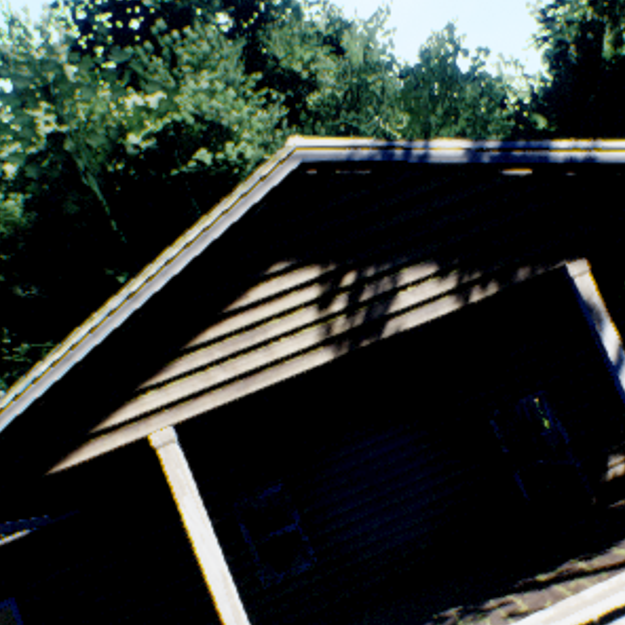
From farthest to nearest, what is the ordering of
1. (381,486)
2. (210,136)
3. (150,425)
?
(210,136) > (381,486) > (150,425)

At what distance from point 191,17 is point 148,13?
3066mm

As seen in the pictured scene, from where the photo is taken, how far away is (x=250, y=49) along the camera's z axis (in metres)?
31.0

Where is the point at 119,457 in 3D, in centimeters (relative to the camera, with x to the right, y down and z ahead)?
(-220, 171, 808)

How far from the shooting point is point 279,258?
25.6ft

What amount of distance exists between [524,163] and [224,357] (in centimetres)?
391

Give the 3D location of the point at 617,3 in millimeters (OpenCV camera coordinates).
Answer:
(15732, -15728, 34563)

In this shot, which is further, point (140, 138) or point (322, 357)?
point (140, 138)

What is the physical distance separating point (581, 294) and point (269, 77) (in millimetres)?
25055

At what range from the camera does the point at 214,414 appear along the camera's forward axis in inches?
310

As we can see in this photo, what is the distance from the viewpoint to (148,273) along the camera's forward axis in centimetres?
720

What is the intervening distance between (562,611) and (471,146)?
5.05 meters

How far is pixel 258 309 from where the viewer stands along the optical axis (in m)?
7.68

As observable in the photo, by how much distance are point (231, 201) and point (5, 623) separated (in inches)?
1311

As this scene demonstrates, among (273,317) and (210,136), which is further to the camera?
(210,136)

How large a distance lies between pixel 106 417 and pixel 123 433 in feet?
0.85

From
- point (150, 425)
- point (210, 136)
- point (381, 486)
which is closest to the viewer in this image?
point (150, 425)

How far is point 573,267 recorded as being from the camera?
7531 mm

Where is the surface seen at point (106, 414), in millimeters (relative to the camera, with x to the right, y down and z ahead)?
(-2168, 1133, 7522)

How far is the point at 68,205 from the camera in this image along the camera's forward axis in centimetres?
2192

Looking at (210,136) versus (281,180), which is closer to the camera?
(281,180)

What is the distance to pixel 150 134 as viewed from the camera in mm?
20897

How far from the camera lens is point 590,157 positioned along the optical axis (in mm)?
7285
